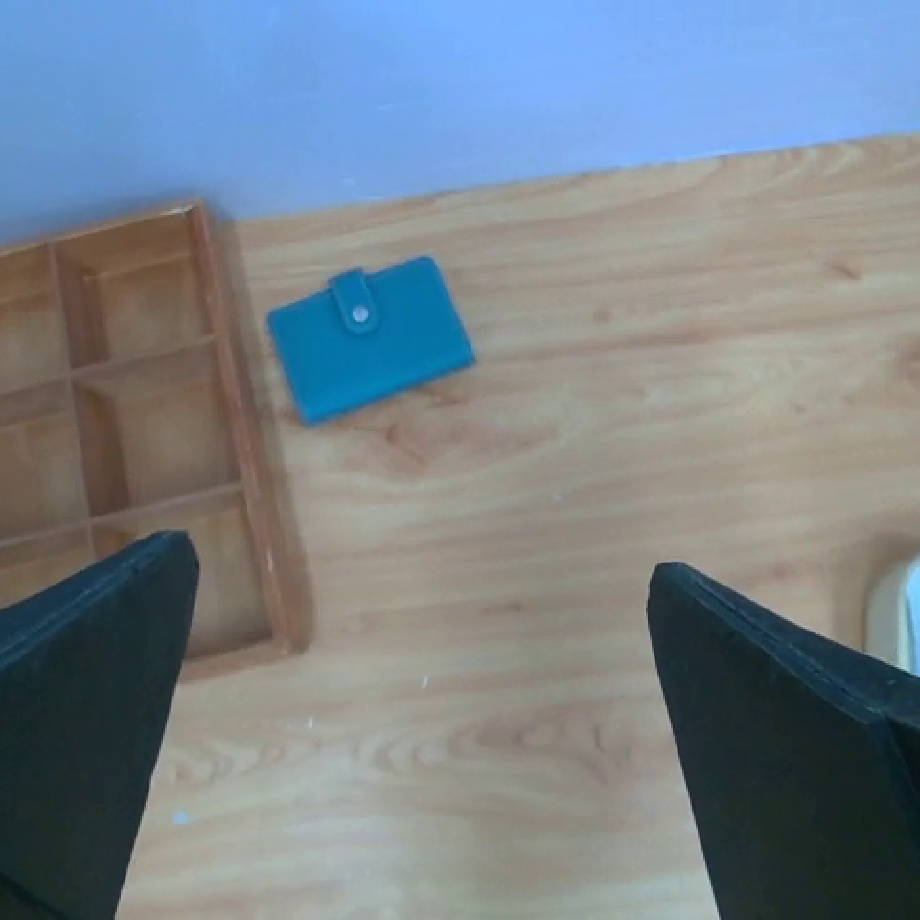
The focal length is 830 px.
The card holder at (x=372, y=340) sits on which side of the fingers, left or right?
left

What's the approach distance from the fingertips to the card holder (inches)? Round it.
11 inches

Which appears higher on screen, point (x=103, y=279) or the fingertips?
point (x=103, y=279)

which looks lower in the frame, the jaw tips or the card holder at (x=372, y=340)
the jaw tips

